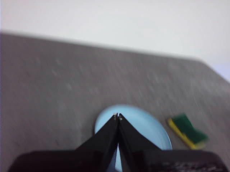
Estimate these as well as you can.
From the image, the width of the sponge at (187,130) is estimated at 5 cm.
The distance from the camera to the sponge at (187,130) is 48 cm.
